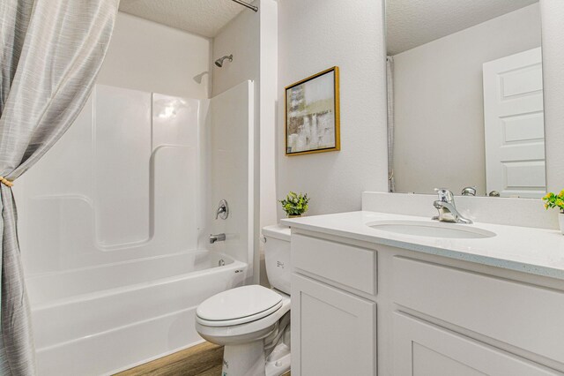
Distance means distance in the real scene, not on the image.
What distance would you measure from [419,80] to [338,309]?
1094mm

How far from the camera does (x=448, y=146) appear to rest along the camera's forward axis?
3.92 ft

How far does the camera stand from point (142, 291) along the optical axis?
1530mm

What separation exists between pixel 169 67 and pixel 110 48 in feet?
1.49

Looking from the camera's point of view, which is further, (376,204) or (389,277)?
(376,204)

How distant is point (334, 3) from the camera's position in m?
1.65

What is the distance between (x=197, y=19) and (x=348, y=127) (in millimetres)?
1749

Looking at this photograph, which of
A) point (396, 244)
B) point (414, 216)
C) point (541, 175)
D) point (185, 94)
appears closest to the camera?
point (396, 244)

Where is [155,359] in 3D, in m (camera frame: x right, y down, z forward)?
(-0.72, 0.98, 1.57)

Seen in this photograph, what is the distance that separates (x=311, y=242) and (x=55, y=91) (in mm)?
1065

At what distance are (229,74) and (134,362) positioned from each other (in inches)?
85.2

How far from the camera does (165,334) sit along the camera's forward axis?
1.61m

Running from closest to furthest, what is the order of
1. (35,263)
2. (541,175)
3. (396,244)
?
(396,244)
(541,175)
(35,263)

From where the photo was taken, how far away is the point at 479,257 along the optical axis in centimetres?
60

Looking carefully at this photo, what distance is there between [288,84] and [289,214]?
3.17ft

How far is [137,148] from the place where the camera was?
2.19m

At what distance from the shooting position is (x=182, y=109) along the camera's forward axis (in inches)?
93.4

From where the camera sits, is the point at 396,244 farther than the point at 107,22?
No

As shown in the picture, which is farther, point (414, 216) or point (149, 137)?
point (149, 137)

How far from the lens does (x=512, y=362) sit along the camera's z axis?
57 centimetres

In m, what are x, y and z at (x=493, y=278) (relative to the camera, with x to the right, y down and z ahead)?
(0.46, 0.20, 0.60)

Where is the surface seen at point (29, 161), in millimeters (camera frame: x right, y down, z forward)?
(-887, -94, 970)

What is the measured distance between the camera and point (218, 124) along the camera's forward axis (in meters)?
2.36
